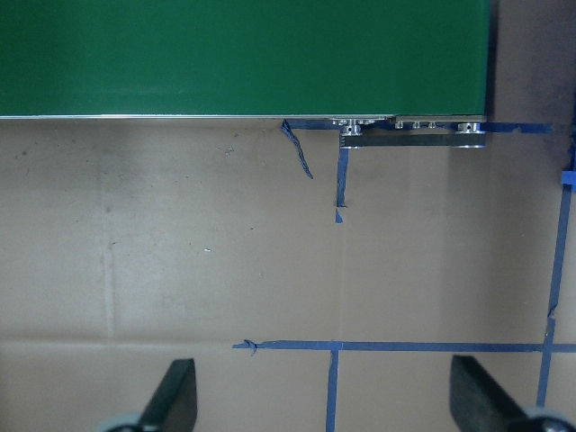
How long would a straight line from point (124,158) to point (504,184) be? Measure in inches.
about 15.6 in
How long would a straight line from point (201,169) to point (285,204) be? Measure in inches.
about 3.7 in
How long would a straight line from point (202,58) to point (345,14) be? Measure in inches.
about 4.9 in
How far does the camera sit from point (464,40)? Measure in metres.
about 0.352 m
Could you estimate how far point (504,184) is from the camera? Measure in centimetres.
about 43.9 cm
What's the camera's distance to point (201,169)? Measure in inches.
about 17.1 in
